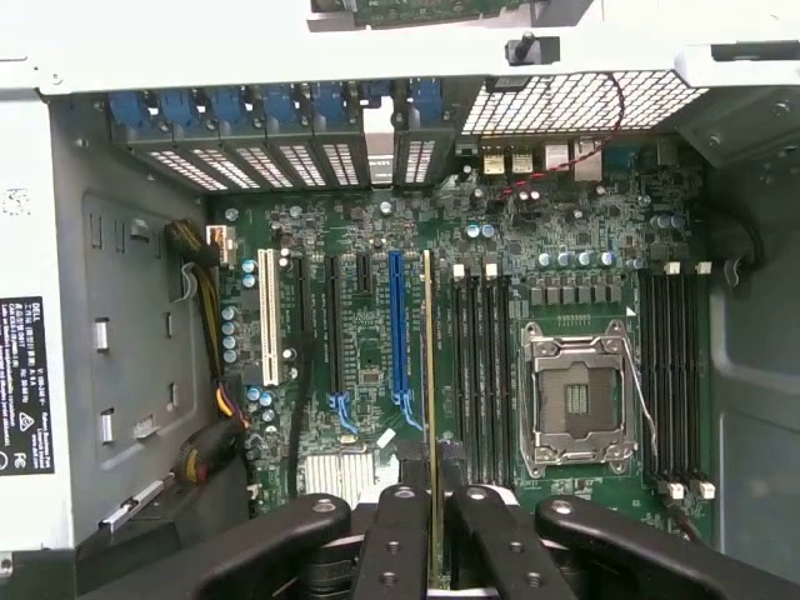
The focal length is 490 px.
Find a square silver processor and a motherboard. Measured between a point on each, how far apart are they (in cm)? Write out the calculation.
Square silver processor: at (576, 415), depth ≈ 32.4 cm
Motherboard: at (509, 334), depth ≈ 32.3 cm
Difference across the image ≈ 7.0 cm
Depth difference = 32.4 − 32.3 = 0.1 cm
Distance = √(difference across the image² + depth difference²) = √(7.0² + 0.1²) = 7.0 cm
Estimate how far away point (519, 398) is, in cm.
32.5
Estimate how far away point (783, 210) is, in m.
0.267
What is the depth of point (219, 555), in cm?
8.2
